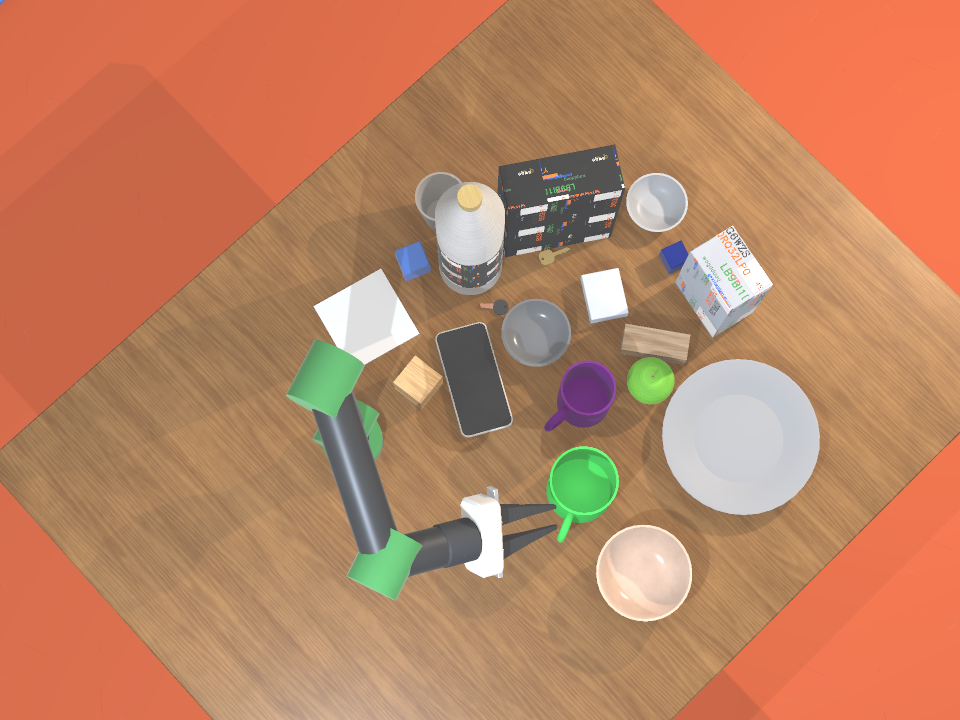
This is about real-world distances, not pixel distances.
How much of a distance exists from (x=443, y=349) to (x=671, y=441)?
0.334m

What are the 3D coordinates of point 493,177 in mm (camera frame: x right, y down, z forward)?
(19, -257, 2232)

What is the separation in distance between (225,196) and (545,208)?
1.083 metres

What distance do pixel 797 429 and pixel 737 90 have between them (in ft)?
1.626

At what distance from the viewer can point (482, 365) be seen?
2168mm

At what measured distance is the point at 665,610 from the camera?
2078 millimetres

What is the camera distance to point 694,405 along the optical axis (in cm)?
215.7

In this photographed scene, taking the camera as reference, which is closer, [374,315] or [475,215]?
[475,215]

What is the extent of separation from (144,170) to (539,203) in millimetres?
1194

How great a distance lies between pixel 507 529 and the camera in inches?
83.89

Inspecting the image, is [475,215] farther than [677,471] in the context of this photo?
No

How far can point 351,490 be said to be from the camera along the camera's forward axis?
5.672ft

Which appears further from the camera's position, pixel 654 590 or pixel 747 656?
pixel 747 656

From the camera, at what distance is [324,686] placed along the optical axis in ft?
6.849

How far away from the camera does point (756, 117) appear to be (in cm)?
225.2

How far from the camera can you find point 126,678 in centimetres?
275.9

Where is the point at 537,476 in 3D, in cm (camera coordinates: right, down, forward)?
(7.8, 15.8, 214.6)
